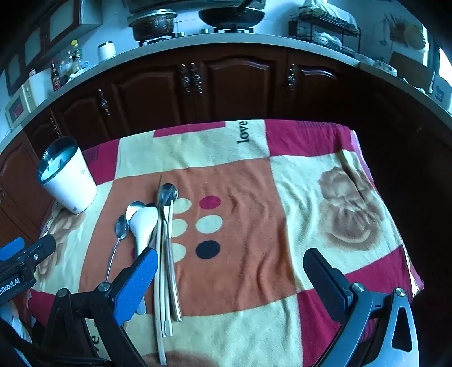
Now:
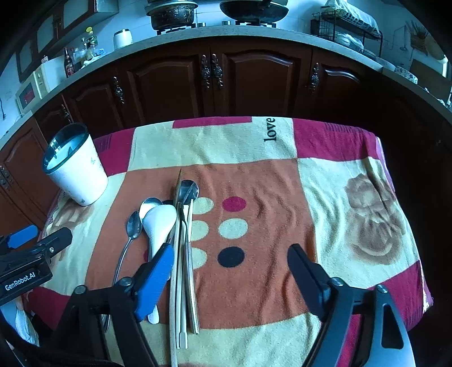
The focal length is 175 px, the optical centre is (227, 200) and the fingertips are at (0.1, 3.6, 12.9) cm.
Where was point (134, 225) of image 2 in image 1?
[122, 227]
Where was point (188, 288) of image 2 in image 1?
[170, 280]
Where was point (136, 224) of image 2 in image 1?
[123, 225]
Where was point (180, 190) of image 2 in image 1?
[161, 193]
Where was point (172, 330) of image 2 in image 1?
[158, 319]
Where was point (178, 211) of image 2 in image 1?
[160, 211]
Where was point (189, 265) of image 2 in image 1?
[171, 259]
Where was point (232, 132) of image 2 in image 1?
[207, 137]
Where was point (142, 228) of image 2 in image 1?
[129, 229]
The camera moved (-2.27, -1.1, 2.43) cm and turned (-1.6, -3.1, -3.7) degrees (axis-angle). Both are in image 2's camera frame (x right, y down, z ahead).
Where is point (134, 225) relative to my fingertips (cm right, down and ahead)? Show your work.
In image 1: (122, 227)
Lens distortion: significant, but it mostly cancels in the depth
Without the rotation = (122, 227) rotated by (1.6, 3.1, 3.7) degrees = (134, 215)
Shift in y = 215 − 225 = -10 px
Pixels from centre = 215 − 200 = 15 px
Depth = (focal length × move down − pixels from centre × move ahead) ÷ shift = (175 × (-1.1) − 15 × 2.43) ÷ (-10) = (-192.5 − 36.45) ÷ (-10) = -228.95 ÷ (-10) = 22.9 cm
Right of the camera ≈ -13.7 cm
Down from the camera ≈ 3.7 cm
Offset = (right, down, depth) − fingertips = (-13.7, 3.7, 22.9) − (0.1, 3.6, 12.9) = (-13.8, 0.1, 10.0) cm
If I closed now, would that point be between the fingertips? no
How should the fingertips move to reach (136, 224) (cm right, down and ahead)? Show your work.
In image 1: (123, 225)
Lens distortion: too large to triangulate
Depth by eye ≈ 23.1 cm
Right of the camera ≈ -13.6 cm
Down from the camera ≈ 3.4 cm
Offset = (right, down, depth) − fingertips = (-13.6, 3.4, 23.1) − (0.1, 3.6, 12.9) = (-13.7, -0.2, 10.2) cm
If I closed now, would that point be between the fingertips? no
